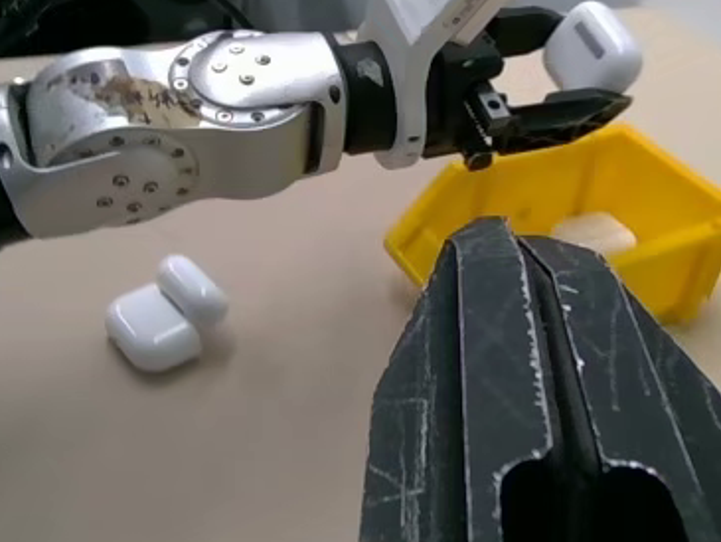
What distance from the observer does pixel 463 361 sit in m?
0.066

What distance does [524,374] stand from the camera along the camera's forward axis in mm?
64

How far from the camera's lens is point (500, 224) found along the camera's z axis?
85 mm

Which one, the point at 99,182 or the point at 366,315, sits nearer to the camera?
the point at 99,182

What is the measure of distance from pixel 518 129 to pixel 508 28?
0.051 meters

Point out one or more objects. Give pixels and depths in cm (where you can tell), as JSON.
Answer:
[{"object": "bin", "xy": [664, 238]}, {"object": "open white case", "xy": [160, 319], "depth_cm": 39.6}]

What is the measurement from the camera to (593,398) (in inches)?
2.46

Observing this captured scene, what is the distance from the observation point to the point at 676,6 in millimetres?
807

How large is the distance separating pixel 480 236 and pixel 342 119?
0.235 meters

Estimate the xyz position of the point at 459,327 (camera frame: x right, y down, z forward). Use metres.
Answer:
(0.009, 0.005, 0.070)

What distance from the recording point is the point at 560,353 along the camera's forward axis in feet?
0.221

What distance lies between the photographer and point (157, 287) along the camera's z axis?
0.414m

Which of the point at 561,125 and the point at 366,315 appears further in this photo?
the point at 366,315

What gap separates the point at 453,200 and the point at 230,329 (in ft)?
0.451

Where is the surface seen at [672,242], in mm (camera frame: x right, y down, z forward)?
(157, -14, 377)

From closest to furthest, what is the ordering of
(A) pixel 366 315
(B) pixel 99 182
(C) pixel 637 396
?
(C) pixel 637 396 → (B) pixel 99 182 → (A) pixel 366 315

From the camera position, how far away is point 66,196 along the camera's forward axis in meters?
0.292

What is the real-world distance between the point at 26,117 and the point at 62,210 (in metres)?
0.035
